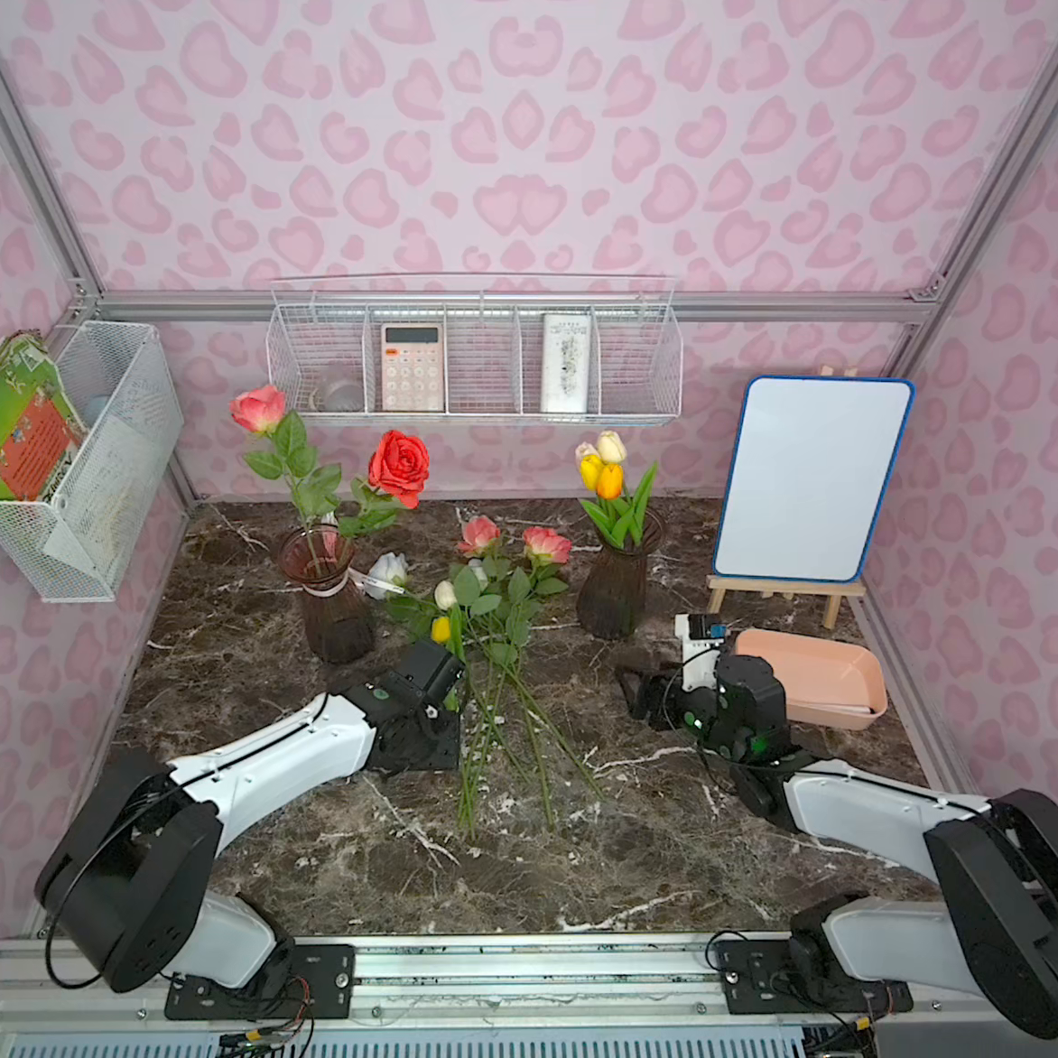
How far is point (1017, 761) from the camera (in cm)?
86.9
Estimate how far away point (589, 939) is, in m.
0.78
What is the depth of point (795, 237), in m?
0.92
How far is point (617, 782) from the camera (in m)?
0.90
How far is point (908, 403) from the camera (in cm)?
87.6
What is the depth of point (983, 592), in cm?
92.8
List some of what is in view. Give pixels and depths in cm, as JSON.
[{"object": "red rose", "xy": [399, 463], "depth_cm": 73.8}, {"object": "green and red book", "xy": [13, 435], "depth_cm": 72.8}, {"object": "pink calculator", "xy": [414, 357], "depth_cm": 95.4}, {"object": "small glass bowl", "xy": [336, 396], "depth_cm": 94.0}, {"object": "white mesh side basket", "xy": [78, 546], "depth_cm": 74.0}, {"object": "small whiteboard on easel", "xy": [801, 513], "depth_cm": 96.1}]
